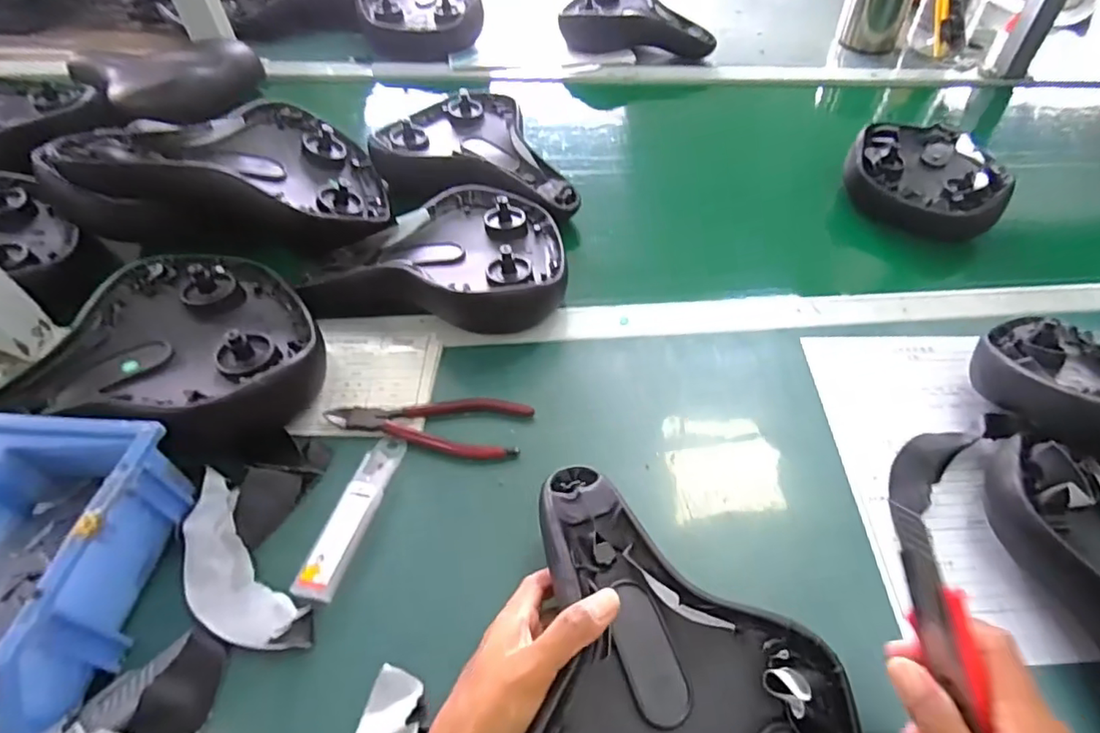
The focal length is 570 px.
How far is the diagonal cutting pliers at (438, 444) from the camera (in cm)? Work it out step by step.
Edges: (324, 415), (533, 415)
True size across the line of sight ~ 16.8 cm
Size in the image = 533 - 324 = 209 px
Distance = focal length * true size / size in the image = 570 * 16.8 / 209 = 45.8 cm
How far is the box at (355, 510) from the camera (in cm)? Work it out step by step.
Edges: (389, 438), (307, 599)
True size across the line of sight ~ 12.8 cm
Size in the image = sqrt((389 - 307)**2 + (599 - 438)**2) = 181 px
Distance = focal length * true size / size in the image = 570 * 12.8 / 181 = 40.3 cm
